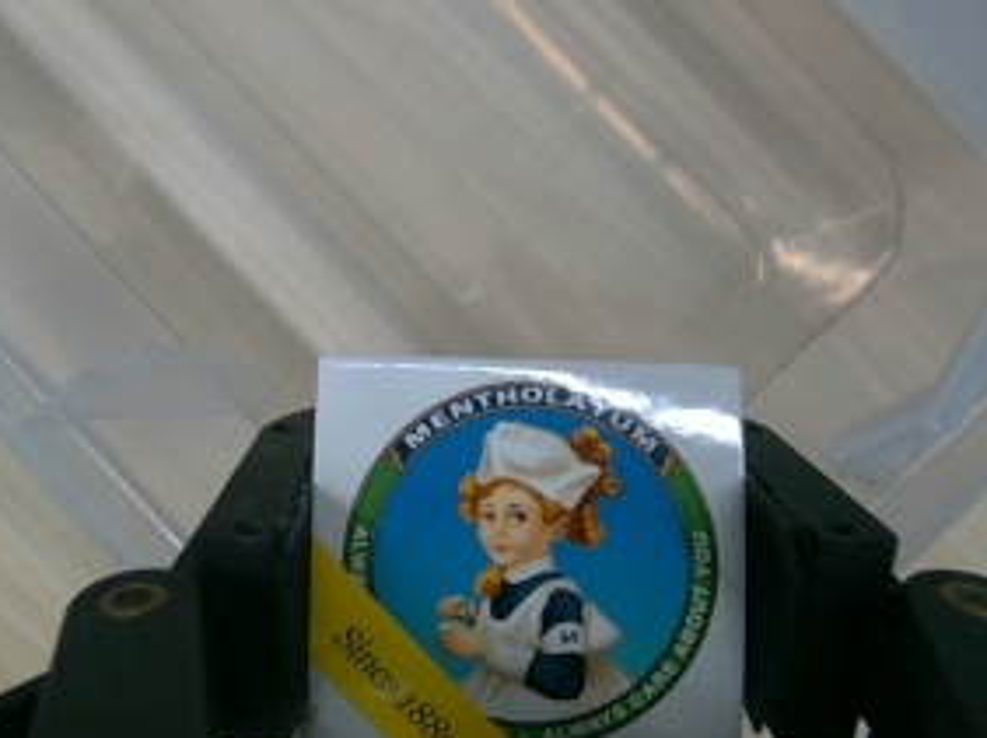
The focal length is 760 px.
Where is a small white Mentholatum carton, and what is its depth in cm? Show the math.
Location: (530, 522)
Edges: (314, 566), (744, 579)
Size in the image = √((744 - 314)² + (579 - 566)²) = 430 px
True size ≈ 4.3 cm
Distance from the camera = focal length × true size / size in the image = 760 × 4.3 / 430 = 7.6 cm
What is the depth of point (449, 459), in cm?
7.6
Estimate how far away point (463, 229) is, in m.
0.209
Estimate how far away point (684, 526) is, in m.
0.076
